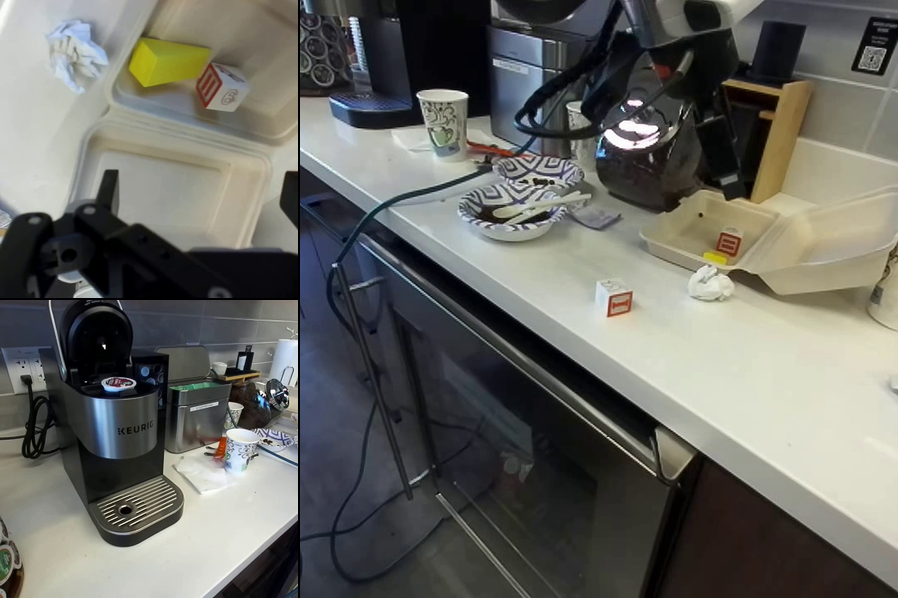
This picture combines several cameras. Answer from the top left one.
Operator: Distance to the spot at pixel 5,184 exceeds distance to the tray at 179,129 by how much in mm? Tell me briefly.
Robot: Looks like 45 mm.
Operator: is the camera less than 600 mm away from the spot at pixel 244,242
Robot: yes
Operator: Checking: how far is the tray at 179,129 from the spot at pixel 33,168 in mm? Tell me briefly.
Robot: I get 160 mm.
